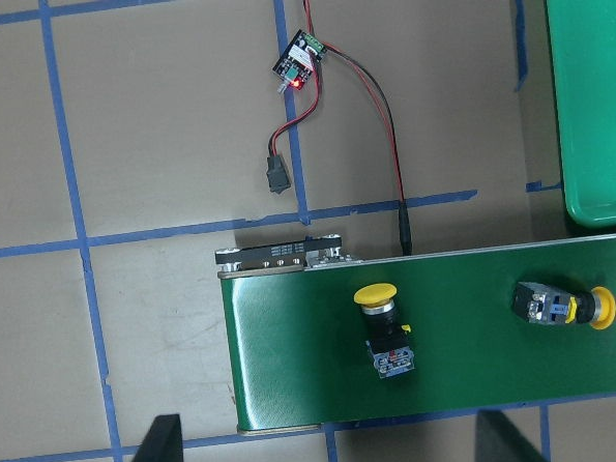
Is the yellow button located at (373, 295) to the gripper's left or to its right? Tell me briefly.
Easy: right.
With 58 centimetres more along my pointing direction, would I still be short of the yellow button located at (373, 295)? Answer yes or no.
No
